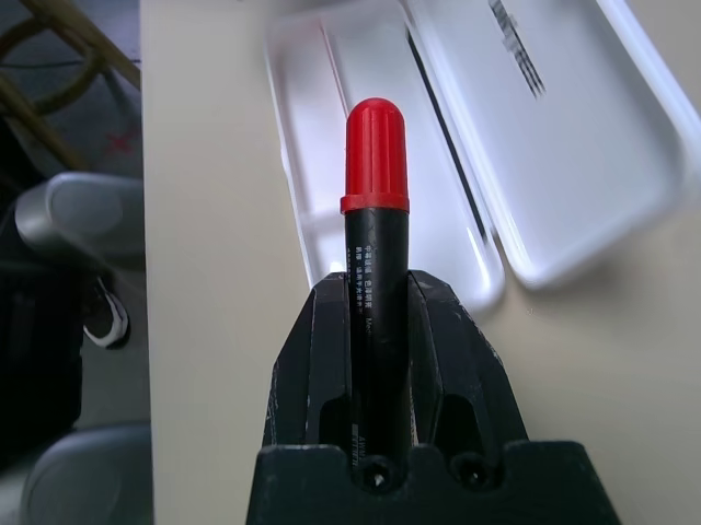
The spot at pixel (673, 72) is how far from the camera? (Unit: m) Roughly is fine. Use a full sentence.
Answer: From the lens, the spot at pixel (673, 72) is about 0.23 metres away.
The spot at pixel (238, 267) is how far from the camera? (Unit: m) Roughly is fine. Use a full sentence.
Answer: From the lens, the spot at pixel (238, 267) is about 0.22 metres away.
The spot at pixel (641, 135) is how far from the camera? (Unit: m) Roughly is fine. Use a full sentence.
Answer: From the lens, the spot at pixel (641, 135) is about 0.12 metres away.
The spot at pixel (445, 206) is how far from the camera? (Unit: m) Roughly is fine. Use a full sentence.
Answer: From the lens, the spot at pixel (445, 206) is about 0.21 metres away.
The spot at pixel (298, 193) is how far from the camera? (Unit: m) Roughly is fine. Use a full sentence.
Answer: From the lens, the spot at pixel (298, 193) is about 0.23 metres away.
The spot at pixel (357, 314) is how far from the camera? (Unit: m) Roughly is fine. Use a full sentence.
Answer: From the lens, the spot at pixel (357, 314) is about 0.11 metres away.
